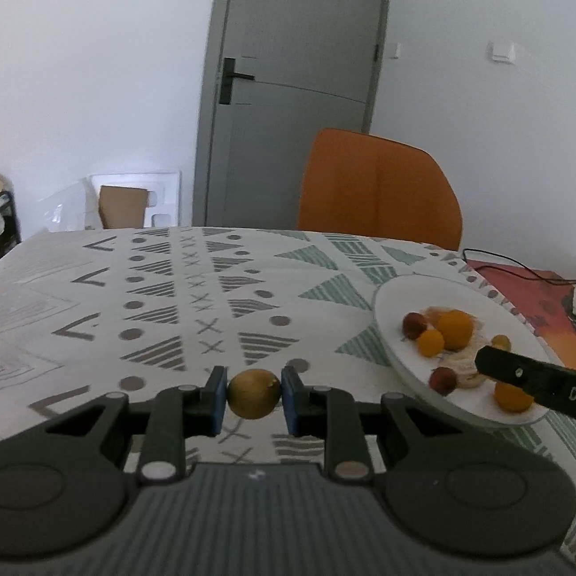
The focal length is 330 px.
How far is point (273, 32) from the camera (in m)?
1.196
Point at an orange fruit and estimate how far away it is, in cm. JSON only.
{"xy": [454, 324], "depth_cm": 27.3}
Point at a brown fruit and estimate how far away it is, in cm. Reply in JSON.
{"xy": [442, 380], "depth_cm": 22.6}
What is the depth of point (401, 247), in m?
0.499
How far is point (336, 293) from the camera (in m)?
0.347
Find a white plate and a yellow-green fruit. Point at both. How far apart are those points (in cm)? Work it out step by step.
White plate: at (415, 293), depth: about 32.3 cm
Yellow-green fruit: at (253, 391), depth: about 12.9 cm
Gap in the image plane: about 17.5 cm
Depth gap = 32.3 - 12.9 = 19.4 cm
Distance = sqrt(gap in the image plane^2 + depth gap^2) = sqrt(17.5^2 + 19.4^2) = 26.1 cm
